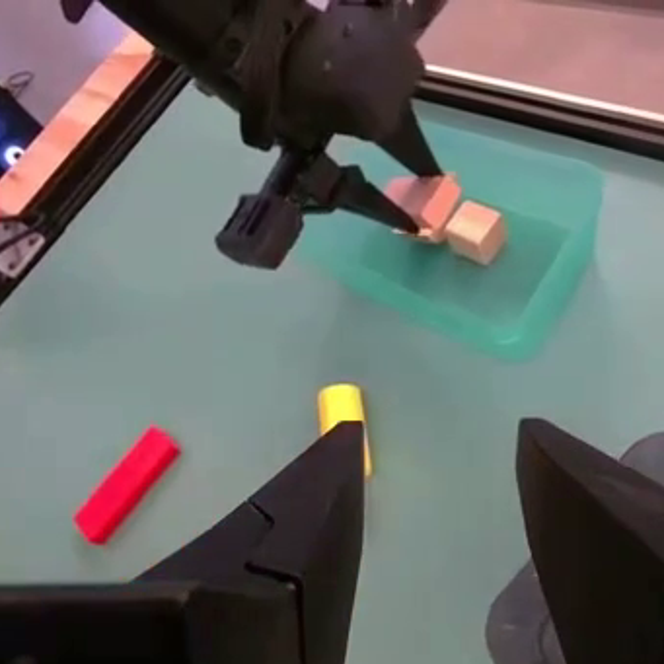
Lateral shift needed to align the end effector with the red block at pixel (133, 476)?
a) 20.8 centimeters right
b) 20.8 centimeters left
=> b)
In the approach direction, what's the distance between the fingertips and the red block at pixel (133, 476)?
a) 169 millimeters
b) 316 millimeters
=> b)
